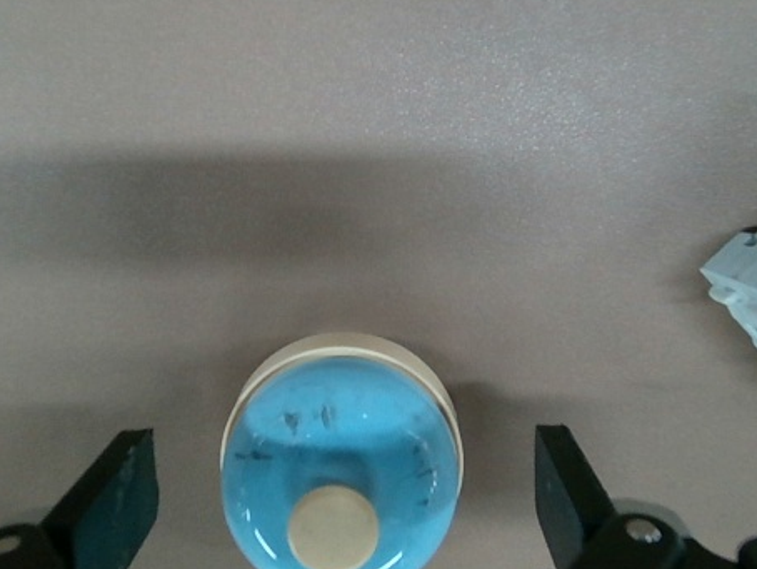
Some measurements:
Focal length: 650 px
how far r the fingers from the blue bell 0.9 inches
